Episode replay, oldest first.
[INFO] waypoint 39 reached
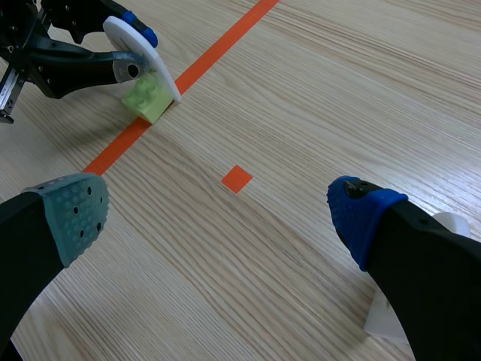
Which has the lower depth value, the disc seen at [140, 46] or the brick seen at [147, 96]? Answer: The disc, it seems.
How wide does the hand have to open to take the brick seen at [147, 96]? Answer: I'd say 35 mm.
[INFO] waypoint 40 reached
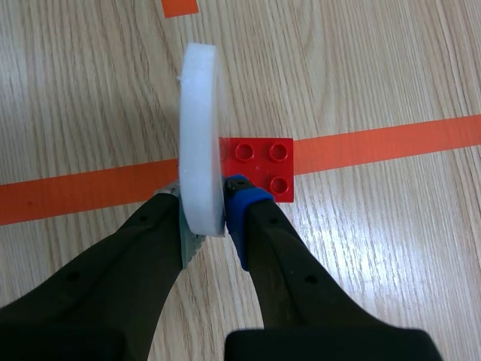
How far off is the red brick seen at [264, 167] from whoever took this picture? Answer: About 164 mm from the camera.
